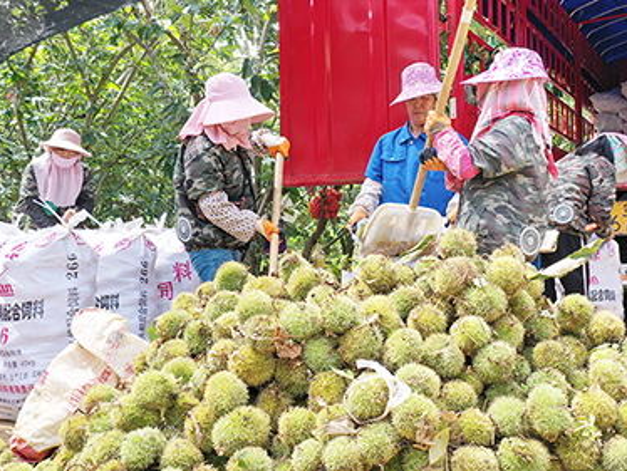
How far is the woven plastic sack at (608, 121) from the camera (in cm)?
624.6
